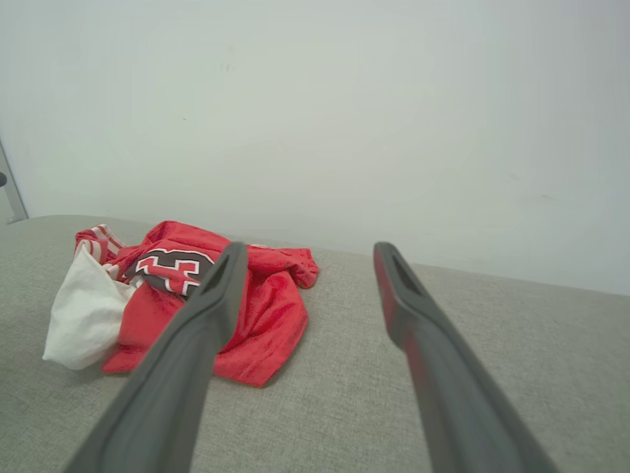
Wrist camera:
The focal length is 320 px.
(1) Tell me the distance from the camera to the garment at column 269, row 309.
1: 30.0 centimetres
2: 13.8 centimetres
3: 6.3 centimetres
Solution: 1
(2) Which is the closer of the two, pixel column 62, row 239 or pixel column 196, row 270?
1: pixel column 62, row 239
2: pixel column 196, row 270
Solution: 2
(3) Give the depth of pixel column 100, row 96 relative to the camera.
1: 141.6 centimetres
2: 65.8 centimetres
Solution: 2
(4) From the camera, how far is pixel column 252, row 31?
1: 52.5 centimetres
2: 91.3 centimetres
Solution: 1
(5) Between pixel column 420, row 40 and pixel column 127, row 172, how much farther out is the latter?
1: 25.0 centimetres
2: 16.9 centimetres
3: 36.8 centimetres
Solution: 1
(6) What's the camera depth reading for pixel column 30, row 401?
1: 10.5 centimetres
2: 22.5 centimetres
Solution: 2
